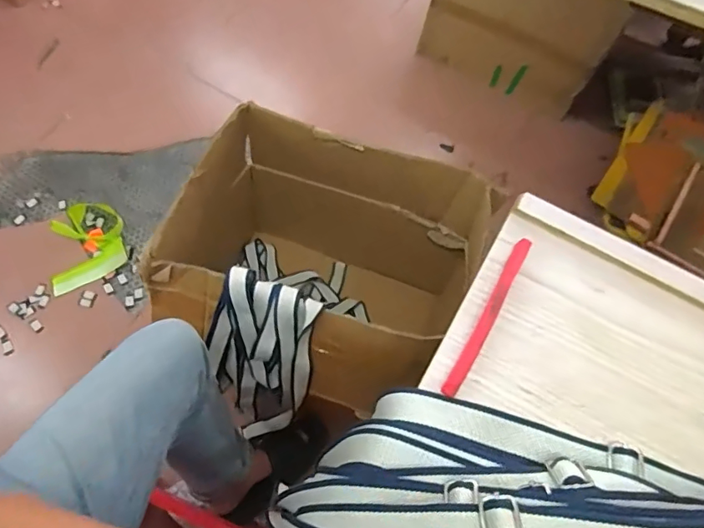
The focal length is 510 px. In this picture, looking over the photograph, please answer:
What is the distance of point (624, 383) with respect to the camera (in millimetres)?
505

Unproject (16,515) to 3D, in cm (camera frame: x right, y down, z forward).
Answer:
(-23.6, 17.7, 34.3)

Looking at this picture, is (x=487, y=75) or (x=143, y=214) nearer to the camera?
(x=143, y=214)

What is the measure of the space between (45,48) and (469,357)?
1839mm

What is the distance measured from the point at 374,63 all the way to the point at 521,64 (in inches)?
19.97

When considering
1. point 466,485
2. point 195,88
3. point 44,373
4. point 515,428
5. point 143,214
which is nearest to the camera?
point 466,485

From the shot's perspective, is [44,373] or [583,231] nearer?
[583,231]

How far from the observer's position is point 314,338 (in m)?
0.825

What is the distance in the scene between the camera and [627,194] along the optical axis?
1.144 meters

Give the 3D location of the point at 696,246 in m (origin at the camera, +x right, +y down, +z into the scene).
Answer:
(0.708, -0.037, 1.108)

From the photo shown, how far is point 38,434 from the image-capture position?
550 mm

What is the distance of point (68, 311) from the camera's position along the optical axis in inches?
48.12

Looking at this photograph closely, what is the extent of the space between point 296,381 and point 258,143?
488 millimetres

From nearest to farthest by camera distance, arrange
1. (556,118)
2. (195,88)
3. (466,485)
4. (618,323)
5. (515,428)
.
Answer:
(466,485)
(515,428)
(618,323)
(556,118)
(195,88)

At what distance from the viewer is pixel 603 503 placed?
1.238 ft

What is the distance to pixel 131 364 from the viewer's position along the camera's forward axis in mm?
633

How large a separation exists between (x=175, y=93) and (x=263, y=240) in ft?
2.764

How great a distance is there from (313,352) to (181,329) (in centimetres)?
23.4

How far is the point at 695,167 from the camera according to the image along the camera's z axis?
117.9 centimetres

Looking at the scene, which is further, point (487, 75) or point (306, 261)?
point (487, 75)

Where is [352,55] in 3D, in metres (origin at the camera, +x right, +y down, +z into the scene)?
(-0.003, -0.761, 1.868)

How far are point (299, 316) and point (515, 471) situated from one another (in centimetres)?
43.5

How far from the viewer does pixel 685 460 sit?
469 millimetres
